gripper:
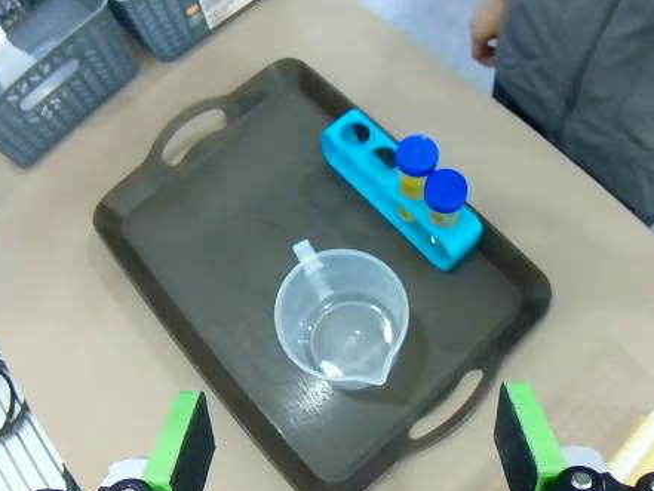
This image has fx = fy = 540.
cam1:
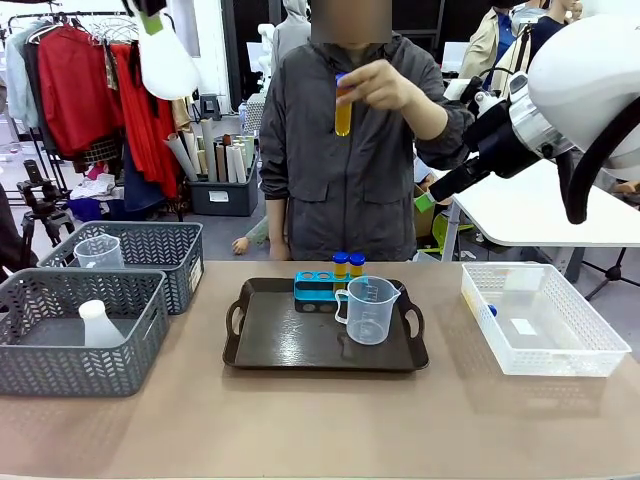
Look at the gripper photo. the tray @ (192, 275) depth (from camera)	52.4 cm
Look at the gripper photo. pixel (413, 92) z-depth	57.5 cm
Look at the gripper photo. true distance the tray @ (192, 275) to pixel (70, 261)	15.4 cm
